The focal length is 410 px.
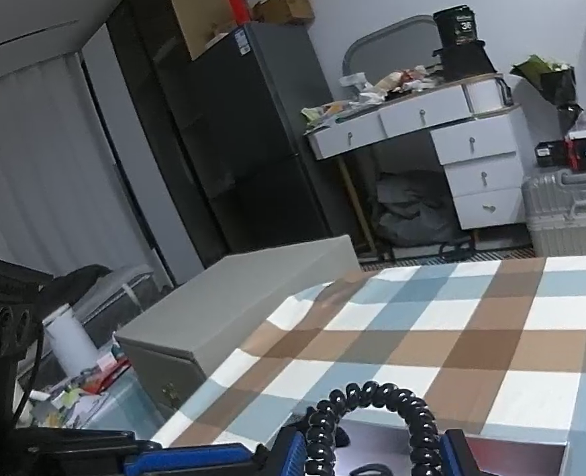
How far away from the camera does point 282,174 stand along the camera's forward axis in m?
2.168

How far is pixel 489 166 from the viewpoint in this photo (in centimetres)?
151.8

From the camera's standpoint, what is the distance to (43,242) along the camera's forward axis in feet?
9.403

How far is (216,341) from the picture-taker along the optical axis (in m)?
0.536

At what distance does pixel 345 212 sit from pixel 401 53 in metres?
0.904

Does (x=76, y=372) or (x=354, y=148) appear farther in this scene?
(x=354, y=148)

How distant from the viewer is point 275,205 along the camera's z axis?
230.2cm

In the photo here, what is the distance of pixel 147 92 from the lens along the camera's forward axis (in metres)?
2.691

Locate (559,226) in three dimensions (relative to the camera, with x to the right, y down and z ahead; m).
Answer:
(0.865, -0.077, 1.170)

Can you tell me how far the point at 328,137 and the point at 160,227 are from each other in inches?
70.20

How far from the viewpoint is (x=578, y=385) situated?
0.236 m

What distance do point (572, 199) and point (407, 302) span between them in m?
1.011

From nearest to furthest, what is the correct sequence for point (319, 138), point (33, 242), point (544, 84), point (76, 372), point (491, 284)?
point (491, 284) → point (76, 372) → point (544, 84) → point (319, 138) → point (33, 242)

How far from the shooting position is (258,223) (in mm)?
2486

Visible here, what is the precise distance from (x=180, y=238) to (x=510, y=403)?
3030mm

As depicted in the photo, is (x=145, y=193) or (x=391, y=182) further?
(x=145, y=193)

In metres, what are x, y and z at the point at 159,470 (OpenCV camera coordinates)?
(-0.056, 0.085, 0.137)

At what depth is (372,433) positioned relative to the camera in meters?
0.217

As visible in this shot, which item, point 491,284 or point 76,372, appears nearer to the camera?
point 491,284

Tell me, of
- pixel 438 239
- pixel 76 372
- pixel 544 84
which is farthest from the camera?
pixel 438 239

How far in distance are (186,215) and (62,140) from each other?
1399 millimetres

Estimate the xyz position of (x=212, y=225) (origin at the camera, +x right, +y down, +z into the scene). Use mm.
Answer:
(-556, -97, 2838)

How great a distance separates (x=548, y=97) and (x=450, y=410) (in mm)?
1700
